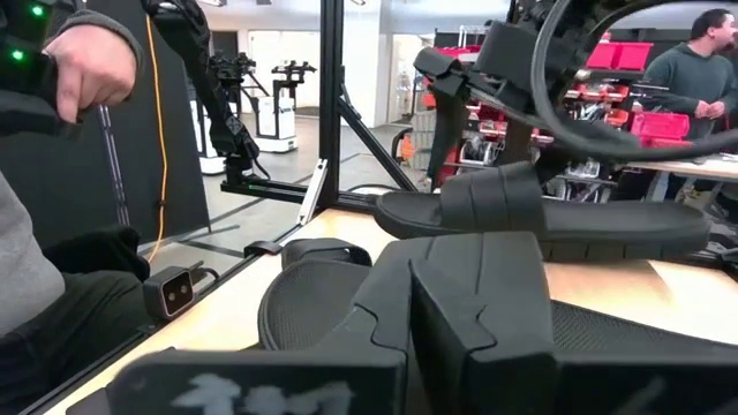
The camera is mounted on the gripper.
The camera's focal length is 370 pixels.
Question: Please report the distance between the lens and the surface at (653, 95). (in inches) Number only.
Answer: 68.1

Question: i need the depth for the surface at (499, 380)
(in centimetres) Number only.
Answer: 4.7

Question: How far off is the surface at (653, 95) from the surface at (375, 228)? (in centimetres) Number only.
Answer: 177.5

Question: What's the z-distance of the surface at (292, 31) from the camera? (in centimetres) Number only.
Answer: 411.4

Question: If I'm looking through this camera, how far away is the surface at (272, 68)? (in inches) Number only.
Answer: 135.8

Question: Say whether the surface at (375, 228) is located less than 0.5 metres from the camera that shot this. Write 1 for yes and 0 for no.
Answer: 0

